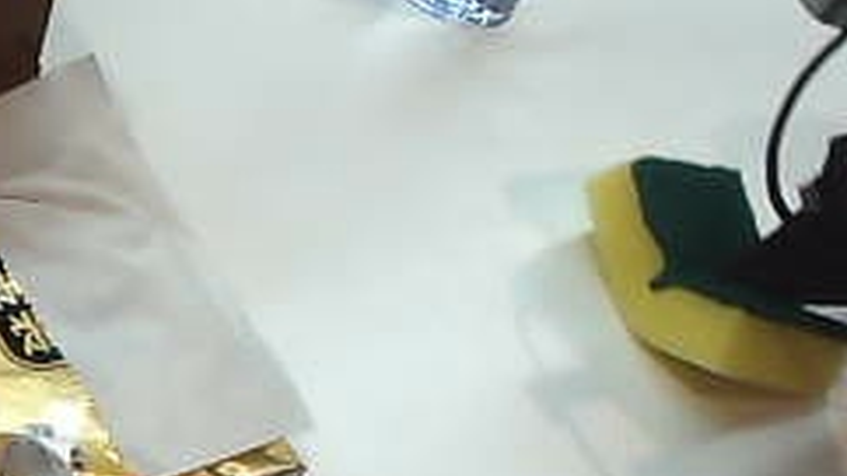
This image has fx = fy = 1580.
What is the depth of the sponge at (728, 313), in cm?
58.1
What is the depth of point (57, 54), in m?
0.577
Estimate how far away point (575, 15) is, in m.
0.704
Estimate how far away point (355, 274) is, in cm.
55.7
